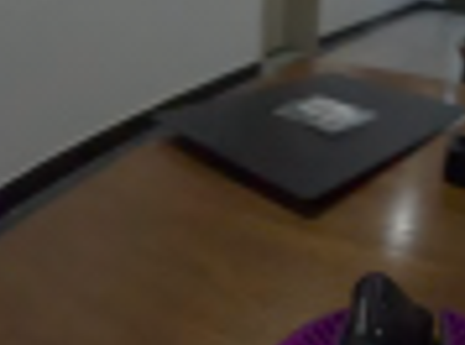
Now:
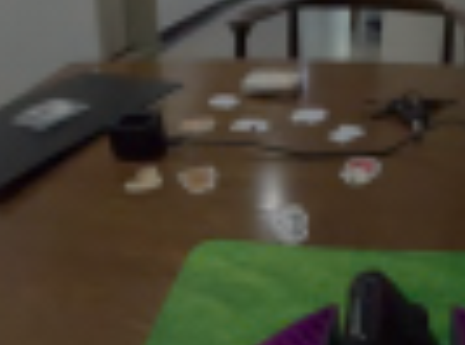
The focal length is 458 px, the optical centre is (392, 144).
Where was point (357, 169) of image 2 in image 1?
out of view
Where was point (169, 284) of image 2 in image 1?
out of view
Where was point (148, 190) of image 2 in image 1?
out of view
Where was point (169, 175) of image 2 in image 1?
out of view
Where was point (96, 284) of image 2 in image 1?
out of view
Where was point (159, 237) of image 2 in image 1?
out of view
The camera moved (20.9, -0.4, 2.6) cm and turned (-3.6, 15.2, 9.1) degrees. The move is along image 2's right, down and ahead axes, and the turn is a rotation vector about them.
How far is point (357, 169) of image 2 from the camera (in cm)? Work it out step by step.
Same point in image 1: out of view, so can't triangulate
Depth by eye ≈ 39.7 cm
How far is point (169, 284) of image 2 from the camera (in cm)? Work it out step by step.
Same point in image 1: out of view, so can't triangulate
Depth by eye ≈ 24.9 cm
